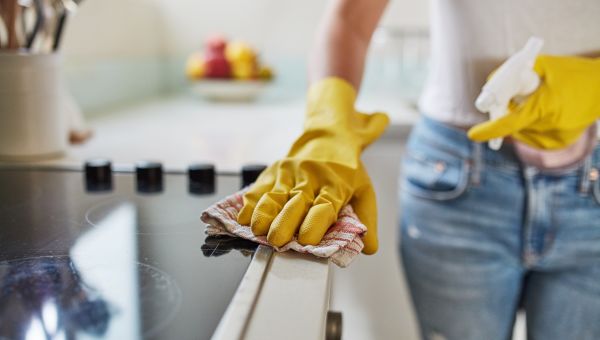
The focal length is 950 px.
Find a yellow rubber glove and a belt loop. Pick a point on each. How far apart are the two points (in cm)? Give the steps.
Yellow rubber glove: pixel (318, 172), depth ≈ 111.2 cm
Belt loop: pixel (477, 163), depth ≈ 135.7 cm
Difference across the image ≈ 23.3 cm
Depth difference = 135.7 - 111.2 = 24.5 cm
Distance = √(difference across the image² + depth difference²) = √(23.3² + 24.5²) = 33.8 cm
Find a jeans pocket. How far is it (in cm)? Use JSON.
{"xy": [435, 174], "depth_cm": 139.0}
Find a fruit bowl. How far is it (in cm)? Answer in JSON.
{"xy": [227, 71], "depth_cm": 228.6}
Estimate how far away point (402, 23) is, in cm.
247.3
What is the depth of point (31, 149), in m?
1.367
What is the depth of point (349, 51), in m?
1.333
